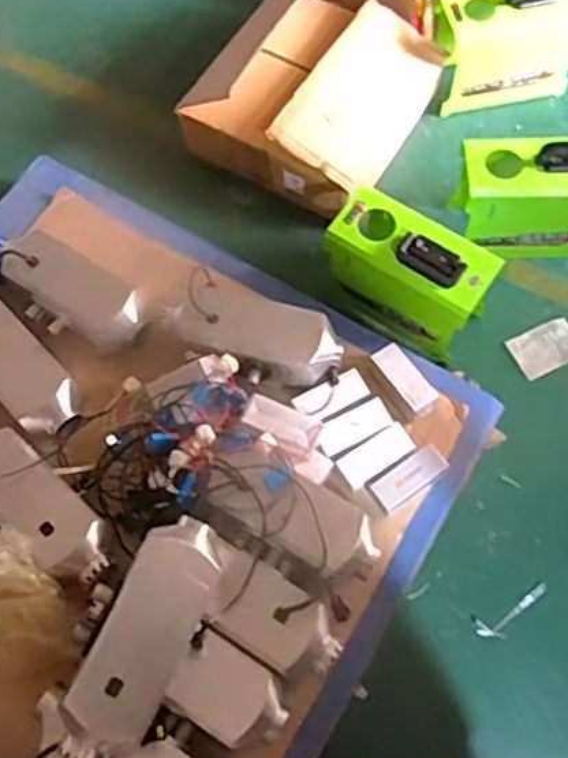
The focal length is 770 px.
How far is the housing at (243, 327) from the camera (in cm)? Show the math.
Edges: (180, 299), (341, 362)
Real span ≈ 31.5 cm
Span in pixels = √((341 - 180)² + (362 - 299)²) = 173 px
Distance from the camera = focal length × real span / span in pixels = 770 × 31.5 / 173 = 140.2 cm
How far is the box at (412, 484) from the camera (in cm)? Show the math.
Edges: (376, 504), (442, 455)
Real span ≈ 14.2 cm
Span in pixels = √((442 - 376)² + (504 - 455)²) = 82 px
Distance from the camera = focal length × real span / span in pixels = 770 × 14.2 / 82 = 133.3 cm
